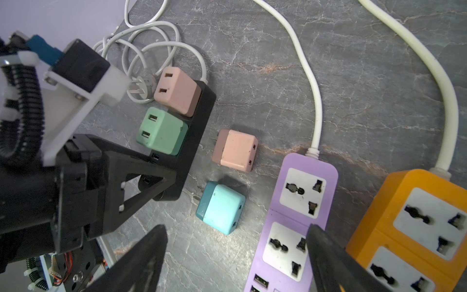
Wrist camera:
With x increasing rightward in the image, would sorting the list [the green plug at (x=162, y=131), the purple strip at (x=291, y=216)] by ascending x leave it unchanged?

Yes.

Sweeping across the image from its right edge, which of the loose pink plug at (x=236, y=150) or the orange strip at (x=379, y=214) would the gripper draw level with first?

The orange strip.

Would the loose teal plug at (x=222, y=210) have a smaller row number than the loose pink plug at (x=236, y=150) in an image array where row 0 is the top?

No.

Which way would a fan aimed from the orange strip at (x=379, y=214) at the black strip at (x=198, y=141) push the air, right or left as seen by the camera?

Left.

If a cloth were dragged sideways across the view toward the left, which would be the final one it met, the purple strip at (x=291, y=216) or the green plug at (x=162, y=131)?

The green plug.

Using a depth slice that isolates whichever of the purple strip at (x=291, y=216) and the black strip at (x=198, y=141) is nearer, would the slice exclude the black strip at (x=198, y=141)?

Yes.

